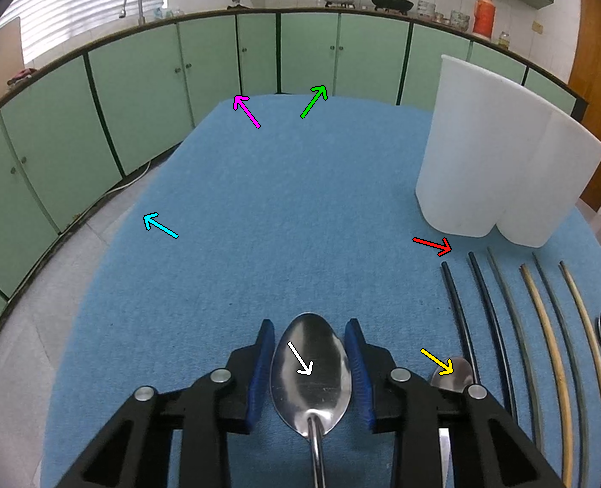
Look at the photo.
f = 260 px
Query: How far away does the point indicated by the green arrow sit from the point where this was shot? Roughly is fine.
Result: about 165 cm
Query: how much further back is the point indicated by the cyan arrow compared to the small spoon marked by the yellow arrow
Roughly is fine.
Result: about 8 cm
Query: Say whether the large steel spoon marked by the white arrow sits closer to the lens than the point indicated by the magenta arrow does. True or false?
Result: true
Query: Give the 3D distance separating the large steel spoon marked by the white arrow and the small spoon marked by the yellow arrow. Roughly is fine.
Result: about 7 cm
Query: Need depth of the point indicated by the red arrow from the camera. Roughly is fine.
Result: about 17 cm
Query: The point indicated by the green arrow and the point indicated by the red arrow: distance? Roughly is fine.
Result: about 188 cm
